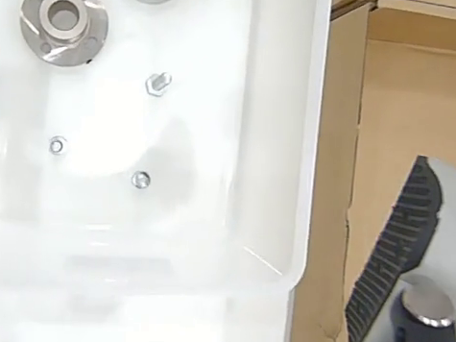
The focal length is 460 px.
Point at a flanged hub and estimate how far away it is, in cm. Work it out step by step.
Pixel: (65, 23)
Edge pixels: (20, 22), (108, 22)
Apparent span = 108 - 20 = 88 px
True span: about 5.4 cm
Depth = focal length * true span / apparent span = 460 * 5.4 / 88 = 28.2 cm
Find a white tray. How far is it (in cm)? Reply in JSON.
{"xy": [309, 68], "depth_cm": 24.6}
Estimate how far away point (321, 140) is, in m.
0.33
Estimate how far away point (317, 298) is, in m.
0.32
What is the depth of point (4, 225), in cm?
31.2
